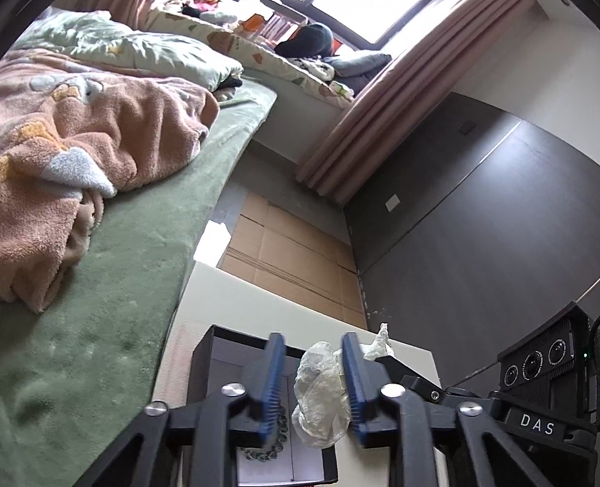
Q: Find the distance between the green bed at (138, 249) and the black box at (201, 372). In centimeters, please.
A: 15.5 centimeters.
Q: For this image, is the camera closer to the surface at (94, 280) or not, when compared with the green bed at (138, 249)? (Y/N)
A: Y.
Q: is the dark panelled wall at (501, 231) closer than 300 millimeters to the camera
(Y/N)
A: N.
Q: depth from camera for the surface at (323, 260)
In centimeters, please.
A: 126.8 centimeters.
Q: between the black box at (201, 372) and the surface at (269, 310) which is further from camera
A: The surface at (269, 310).
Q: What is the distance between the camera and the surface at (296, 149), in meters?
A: 1.645 meters.
